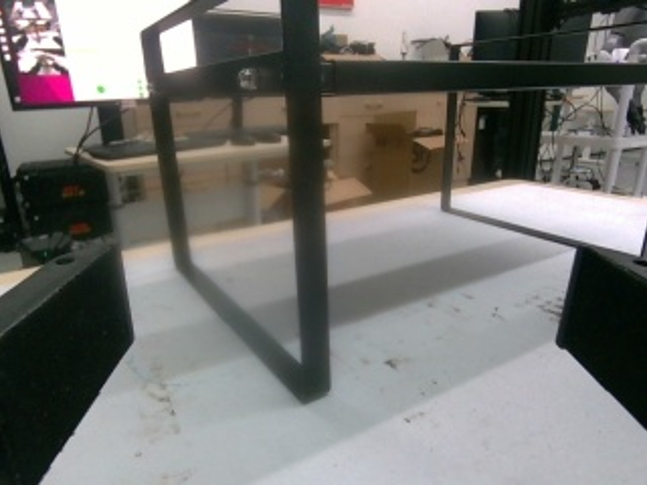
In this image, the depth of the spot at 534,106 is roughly 1117 mm.
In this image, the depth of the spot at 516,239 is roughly 427 mm.
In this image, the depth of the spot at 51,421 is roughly 60 mm.
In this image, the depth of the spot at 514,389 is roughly 216 mm.
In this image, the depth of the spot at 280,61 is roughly 166 mm.
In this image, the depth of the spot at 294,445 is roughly 180 mm.
